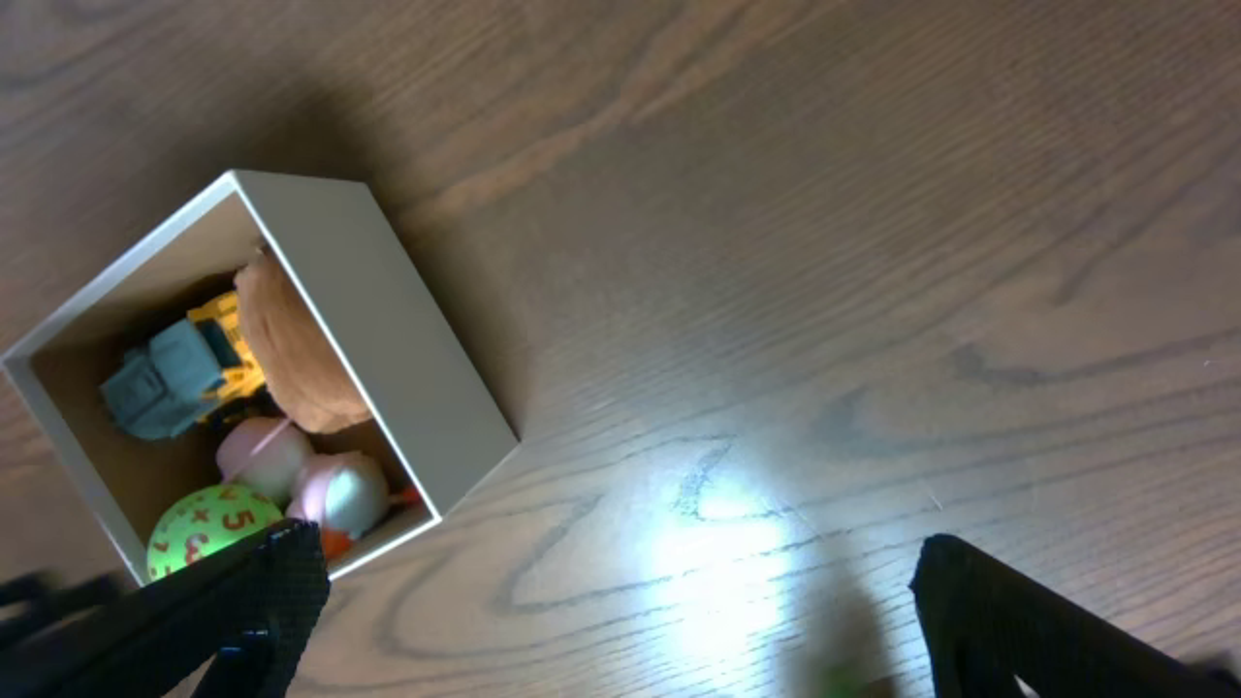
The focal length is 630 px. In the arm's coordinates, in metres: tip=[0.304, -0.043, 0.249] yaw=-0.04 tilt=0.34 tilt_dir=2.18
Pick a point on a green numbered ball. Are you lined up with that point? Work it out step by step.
Green numbered ball: at (225, 512)
Going straight down, the gripper lands at: (715, 335)
Error right in the image ≈ -0.253 m
Error up in the image ≈ -0.094 m
Image right, in the arm's axes = (cos(yaw), sin(yaw)) = (cos(-0.04), sin(-0.04)) = (0.999, -0.040)
Image up, in the arm's axes = (-sin(yaw), cos(yaw)) = (0.040, 0.999)
Move = error right * image right + error up * image up = -0.253 * (0.999, -0.040) + (-0.094) * (0.040, 0.999) = (-0.257, -0.084) m
New position = tip + move = (0.304, -0.043) + (-0.257, -0.084) = (0.047, -0.127) m
Length of the move = sqrt((-0.257)^2 + (-0.084)^2) = 0.270 m
Lined up (within 0.02 m)? 0.270 >= 0.02, so no
